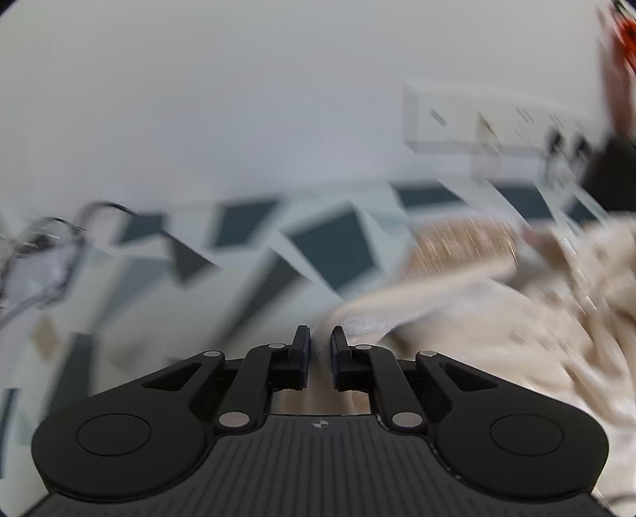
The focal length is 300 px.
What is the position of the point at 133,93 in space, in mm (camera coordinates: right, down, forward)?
(-265, -243, 309)

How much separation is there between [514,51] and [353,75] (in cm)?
27.2

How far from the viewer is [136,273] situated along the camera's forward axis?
34.8 centimetres

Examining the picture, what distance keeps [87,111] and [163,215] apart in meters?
0.23

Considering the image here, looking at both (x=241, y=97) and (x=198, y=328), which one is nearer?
(x=198, y=328)

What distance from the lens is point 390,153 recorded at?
0.41m

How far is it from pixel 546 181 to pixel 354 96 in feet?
1.32

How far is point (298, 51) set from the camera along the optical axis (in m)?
0.30

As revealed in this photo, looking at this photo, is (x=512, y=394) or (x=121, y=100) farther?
(x=121, y=100)

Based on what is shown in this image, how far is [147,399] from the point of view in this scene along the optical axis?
0.06 metres

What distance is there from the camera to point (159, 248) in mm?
380

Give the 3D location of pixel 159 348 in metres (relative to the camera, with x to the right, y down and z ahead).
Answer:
(-0.162, 0.086, 0.261)

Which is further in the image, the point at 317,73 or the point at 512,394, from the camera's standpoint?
the point at 317,73

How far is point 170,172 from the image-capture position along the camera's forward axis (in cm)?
40.1

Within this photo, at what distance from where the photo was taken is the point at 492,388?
0.217ft

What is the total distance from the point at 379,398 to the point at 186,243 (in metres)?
0.37

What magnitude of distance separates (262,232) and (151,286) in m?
0.16

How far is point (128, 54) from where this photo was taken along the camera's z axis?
0.27 m

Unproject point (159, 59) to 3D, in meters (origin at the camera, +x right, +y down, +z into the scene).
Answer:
(-0.215, -0.275, 0.283)

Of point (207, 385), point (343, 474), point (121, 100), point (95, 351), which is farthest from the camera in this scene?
point (121, 100)

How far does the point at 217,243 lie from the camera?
37.1 cm

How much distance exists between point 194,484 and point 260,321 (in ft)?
0.79

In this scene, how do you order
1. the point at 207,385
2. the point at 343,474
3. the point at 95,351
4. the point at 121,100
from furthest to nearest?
the point at 121,100, the point at 95,351, the point at 207,385, the point at 343,474
